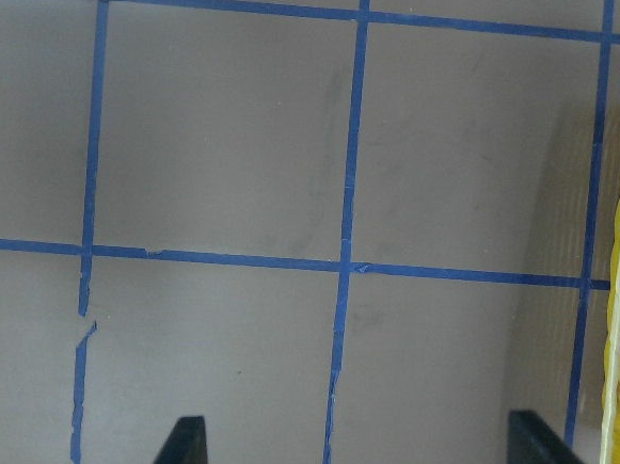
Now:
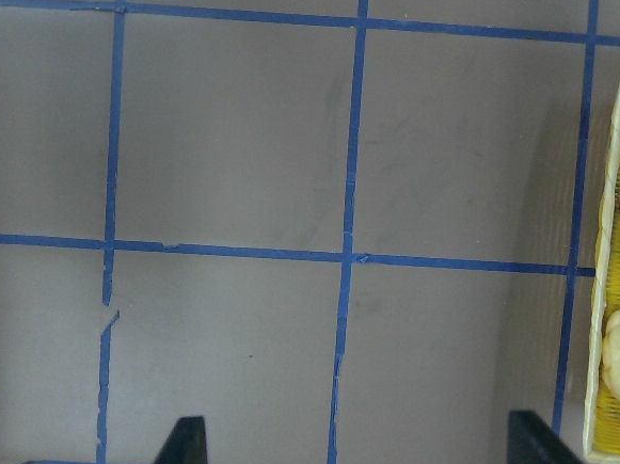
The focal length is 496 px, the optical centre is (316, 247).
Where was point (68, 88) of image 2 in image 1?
[46, 80]
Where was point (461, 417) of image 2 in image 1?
[466, 440]
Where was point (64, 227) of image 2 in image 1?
[38, 230]
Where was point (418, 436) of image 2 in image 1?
[420, 461]
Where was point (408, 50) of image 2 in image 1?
[412, 46]
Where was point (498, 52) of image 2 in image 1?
[508, 50]
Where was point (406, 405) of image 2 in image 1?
[406, 427]
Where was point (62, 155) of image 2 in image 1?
[38, 152]
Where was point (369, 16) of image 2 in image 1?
[371, 9]
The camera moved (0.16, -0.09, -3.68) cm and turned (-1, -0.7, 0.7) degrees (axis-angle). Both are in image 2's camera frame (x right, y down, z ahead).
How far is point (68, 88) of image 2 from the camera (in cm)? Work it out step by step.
Same point in image 1: (46, 80)
Lens distortion: small
Without the rotation = (46, 80) rotated by (1, 0.7, -0.7) degrees = (50, 75)
Shift in x = 50 - 68 = -18 px
Pixels from centre = 50 - 316 = -266 px
Depth = (focal length * move right - pixels from centre * move ahead) / shift = (496 * 0.16 - (-266) * (-3.68)) / (-18) = (79.36 - 978.88) / (-18) = -899.52 / (-18) = 50.0 cm
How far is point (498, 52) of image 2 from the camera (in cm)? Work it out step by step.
Same point in image 1: (508, 50)
Lens distortion: small
Without the rotation = (508, 50) rotated by (1, 0.7, -0.7) degrees = (514, 37)
Shift in x = 514 - 498 = 16 px
Pixels from centre = 514 - 316 = 198 px
Depth = (focal length * move right - pixels from centre * move ahead) / shift = (496 * 0.16 - 198 * (-3.68)) / 16 = (79.36 - (-728.64)) / 16 = 808 / 16 = 50.5 cm
